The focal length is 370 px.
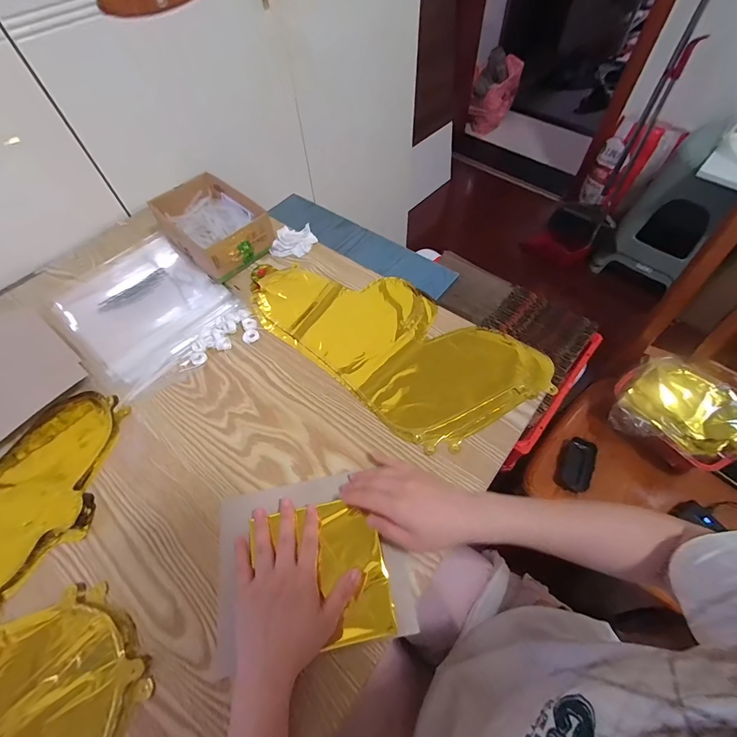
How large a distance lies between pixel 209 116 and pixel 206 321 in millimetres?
618

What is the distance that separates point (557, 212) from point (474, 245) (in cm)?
52.7

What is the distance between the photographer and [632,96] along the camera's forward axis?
1607 millimetres

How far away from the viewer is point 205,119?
34.22 inches

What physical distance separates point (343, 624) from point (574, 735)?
0.200 meters

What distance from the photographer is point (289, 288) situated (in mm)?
599

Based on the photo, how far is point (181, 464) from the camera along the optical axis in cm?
44.9

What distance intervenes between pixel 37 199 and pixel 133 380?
1.484ft

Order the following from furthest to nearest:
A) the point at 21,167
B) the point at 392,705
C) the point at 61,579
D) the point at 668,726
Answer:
1. the point at 21,167
2. the point at 392,705
3. the point at 61,579
4. the point at 668,726

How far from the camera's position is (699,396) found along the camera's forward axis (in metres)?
0.789

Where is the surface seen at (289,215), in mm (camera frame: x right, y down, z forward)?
(-165, -319, 765)

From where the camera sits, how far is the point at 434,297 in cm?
58.5

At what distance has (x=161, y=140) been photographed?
0.854 m

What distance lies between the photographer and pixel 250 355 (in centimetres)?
53.4

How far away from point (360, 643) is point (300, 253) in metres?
0.552

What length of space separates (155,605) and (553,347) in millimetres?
823

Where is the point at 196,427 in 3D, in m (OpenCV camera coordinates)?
(-0.223, 0.076, 0.476)

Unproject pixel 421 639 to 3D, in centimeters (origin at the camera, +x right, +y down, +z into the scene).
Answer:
(7.1, 36.3, 49.1)

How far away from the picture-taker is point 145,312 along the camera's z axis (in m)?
0.581

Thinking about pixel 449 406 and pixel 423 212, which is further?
pixel 423 212

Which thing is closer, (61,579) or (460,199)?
(61,579)

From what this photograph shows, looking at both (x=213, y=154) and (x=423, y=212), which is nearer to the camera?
(x=213, y=154)

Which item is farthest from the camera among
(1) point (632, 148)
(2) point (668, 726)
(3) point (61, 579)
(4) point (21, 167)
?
(1) point (632, 148)
